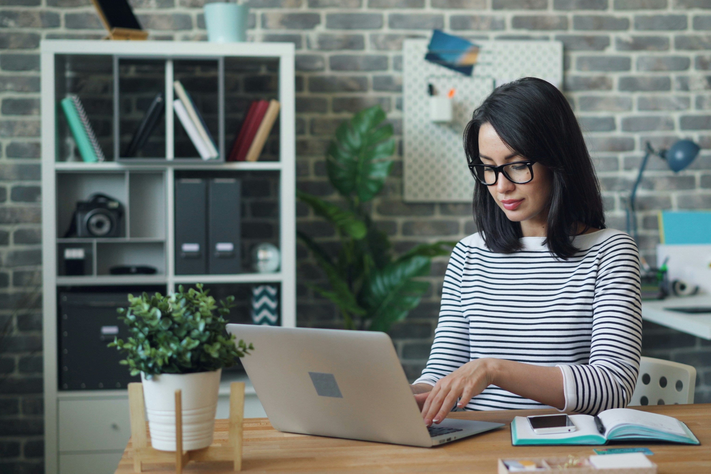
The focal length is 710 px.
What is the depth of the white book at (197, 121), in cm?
258.8
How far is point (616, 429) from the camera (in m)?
1.077
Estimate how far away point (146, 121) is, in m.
2.559
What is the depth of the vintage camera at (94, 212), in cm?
258.4
